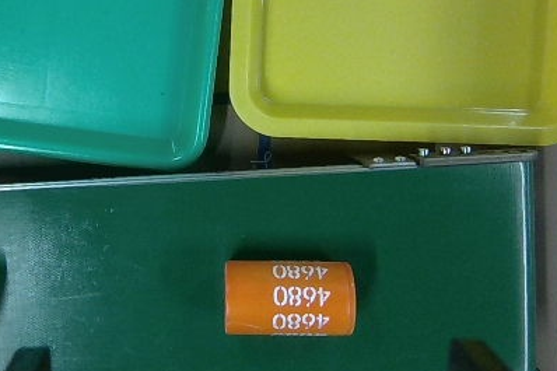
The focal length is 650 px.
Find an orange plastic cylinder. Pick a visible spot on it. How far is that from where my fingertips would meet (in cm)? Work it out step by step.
Where the fingertips would meet: at (245, 357), depth ≈ 16.0 cm
Orange plastic cylinder: at (273, 297), depth ≈ 41.2 cm
Ahead = object depth - fingertip depth = 41.2 - 16.0 = 25.2 cm
Right of the fingertips ≈ 3.6 cm
Down from the fingertips ≈ 5.3 cm
Total distance = sqrt(ahead^2 + right^2 + down^2) = sqrt(25.2^2 + 3.6^2 + 5.3^2) = 26.0 cm
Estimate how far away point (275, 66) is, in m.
0.491
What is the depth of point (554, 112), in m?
0.476
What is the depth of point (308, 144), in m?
0.498
